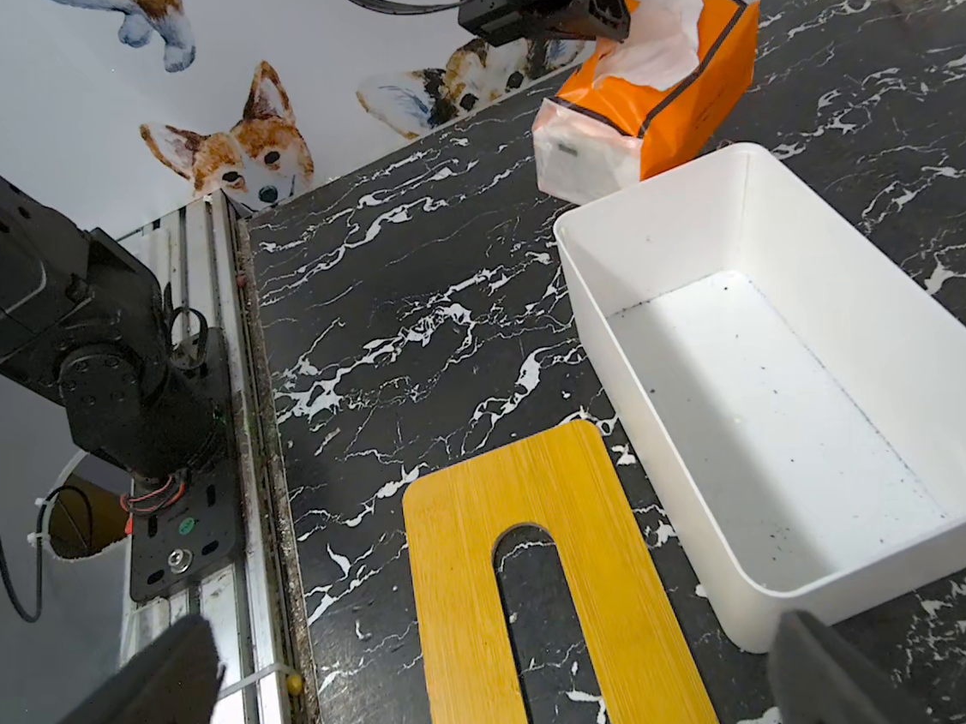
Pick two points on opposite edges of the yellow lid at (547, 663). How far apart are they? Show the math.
Physical size ≈ 12.5 cm
Edges: (430, 708), (675, 615)
Size in the image = √((675 − 430)² + (708 − 615)²) = 262 px
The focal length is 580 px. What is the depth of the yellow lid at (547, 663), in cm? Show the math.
Depth = focal length × physical size / size in the image = 580 × 12.5 / 262 = 27.7 cm
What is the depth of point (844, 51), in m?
0.529
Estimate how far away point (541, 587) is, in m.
0.303
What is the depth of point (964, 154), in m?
0.420
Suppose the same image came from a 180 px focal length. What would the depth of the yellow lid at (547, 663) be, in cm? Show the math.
Depth = focal length × physical size / size in the image = 180 × 12.5 / 262 = 8.6 cm
